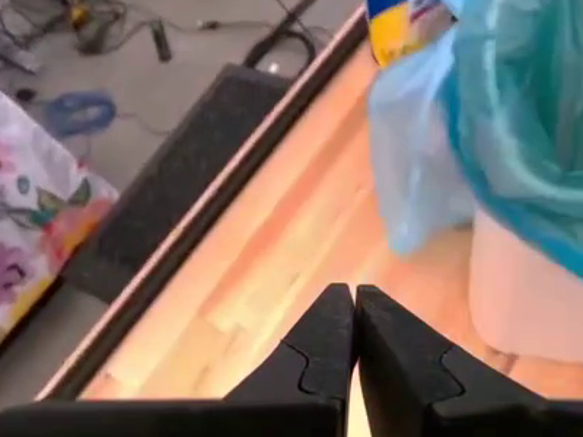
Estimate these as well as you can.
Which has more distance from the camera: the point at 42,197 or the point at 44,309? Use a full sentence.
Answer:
Between the point at 42,197 and the point at 44,309, the one that lies farther from the camera is the point at 44,309.
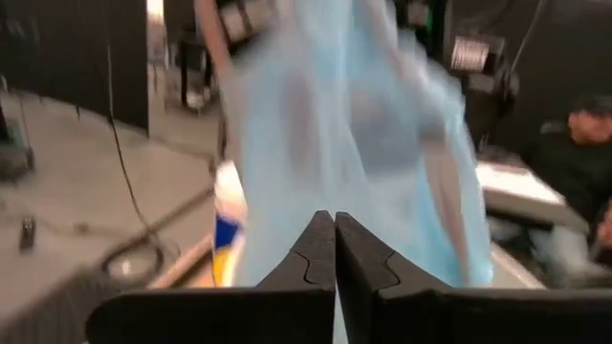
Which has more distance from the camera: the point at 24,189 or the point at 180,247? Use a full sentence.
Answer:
Between the point at 24,189 and the point at 180,247, the one that lies farther from the camera is the point at 24,189.
